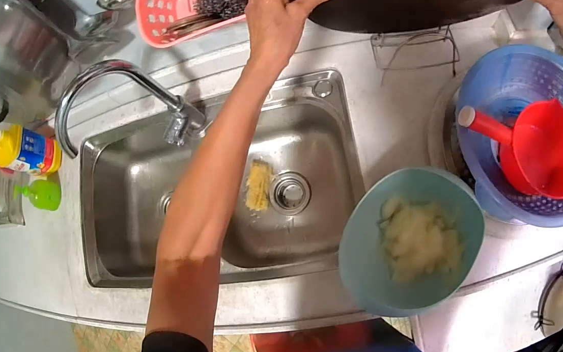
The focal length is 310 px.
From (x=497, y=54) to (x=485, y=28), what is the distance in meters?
0.202

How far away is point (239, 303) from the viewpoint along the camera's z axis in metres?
0.587

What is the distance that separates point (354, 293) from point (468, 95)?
0.386 metres

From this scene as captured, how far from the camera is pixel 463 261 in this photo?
436 millimetres

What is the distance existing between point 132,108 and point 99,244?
0.379m

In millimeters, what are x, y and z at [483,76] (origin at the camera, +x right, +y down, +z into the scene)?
(346, -176, 445)

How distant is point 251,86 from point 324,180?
52.7 cm

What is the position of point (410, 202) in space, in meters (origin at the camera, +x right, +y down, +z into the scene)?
(0.223, 0.047, 0.511)

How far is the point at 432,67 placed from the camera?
1.798ft

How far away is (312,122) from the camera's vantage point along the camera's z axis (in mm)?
864

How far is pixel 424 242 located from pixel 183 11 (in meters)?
0.571

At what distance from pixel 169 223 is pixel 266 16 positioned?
0.709 feet

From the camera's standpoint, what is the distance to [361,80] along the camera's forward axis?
23.40 inches

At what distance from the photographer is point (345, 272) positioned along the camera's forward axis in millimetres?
469

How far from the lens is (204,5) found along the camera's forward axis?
39.0 cm

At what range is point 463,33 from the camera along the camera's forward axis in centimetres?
57.9

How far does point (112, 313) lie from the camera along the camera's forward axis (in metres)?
0.680

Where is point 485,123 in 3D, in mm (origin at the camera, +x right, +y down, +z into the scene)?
(301, -77, 390)
